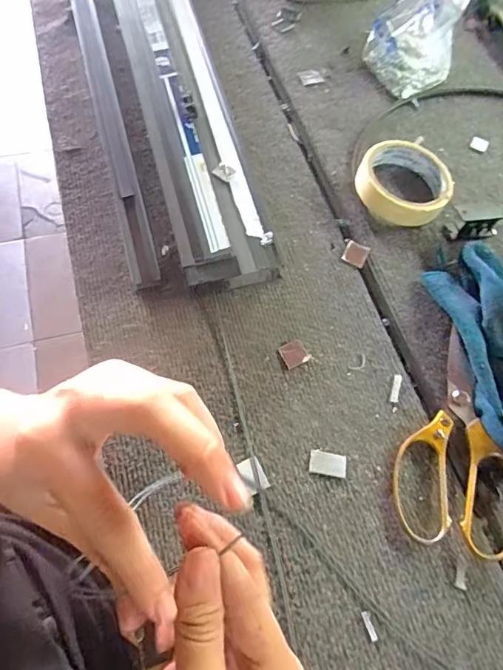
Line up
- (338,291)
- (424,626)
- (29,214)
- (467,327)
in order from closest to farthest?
(424,626) < (467,327) < (338,291) < (29,214)

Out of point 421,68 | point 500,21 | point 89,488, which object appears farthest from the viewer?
point 500,21

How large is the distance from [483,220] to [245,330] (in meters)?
0.25

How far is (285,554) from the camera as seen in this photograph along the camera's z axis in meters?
0.34

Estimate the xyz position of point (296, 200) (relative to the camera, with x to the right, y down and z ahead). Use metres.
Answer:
(0.046, -0.138, 0.484)

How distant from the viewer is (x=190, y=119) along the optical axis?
488 mm

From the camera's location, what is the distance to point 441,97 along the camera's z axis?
562mm

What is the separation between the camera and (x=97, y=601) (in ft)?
1.23

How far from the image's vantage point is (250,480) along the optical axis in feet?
1.17

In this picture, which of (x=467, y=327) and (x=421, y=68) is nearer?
(x=467, y=327)

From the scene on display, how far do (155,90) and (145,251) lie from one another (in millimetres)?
210

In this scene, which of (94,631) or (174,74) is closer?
(94,631)

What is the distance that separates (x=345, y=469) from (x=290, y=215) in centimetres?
25.2

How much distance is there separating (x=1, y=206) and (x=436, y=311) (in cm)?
171.6

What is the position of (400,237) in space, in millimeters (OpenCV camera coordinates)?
(146, -95, 463)

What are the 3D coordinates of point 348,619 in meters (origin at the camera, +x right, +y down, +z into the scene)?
(0.066, 0.192, 0.319)

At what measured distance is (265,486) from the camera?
0.35 m

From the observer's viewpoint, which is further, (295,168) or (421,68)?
(421,68)

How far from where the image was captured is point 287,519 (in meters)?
0.34

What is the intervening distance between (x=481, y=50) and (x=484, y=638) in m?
0.66

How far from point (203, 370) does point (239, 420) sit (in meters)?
0.05

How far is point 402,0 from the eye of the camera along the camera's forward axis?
535 mm

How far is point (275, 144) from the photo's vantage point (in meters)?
0.52
